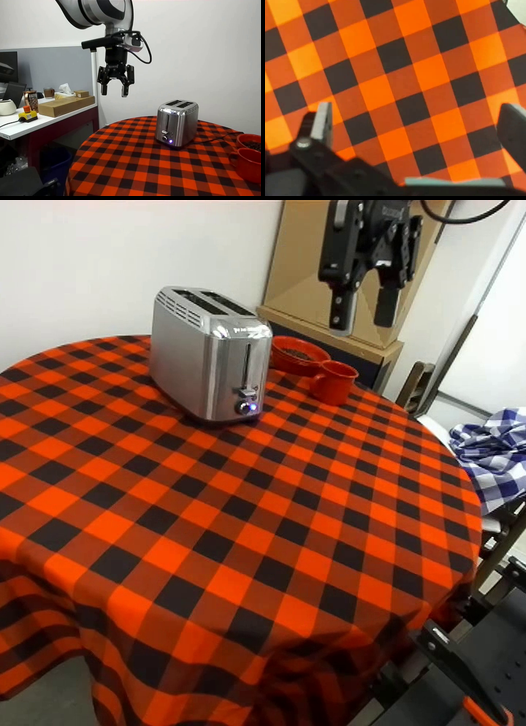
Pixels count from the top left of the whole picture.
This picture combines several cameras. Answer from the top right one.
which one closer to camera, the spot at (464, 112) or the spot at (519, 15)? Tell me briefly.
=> the spot at (464, 112)
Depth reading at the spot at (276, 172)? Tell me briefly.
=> Around 10.6 cm.
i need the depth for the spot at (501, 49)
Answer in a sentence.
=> It's about 42.7 cm away.
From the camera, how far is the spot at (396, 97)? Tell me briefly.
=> Depth: 43.1 cm.
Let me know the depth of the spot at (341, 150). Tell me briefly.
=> 44.3 cm.
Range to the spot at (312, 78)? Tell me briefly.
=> 41.9 cm from the camera.
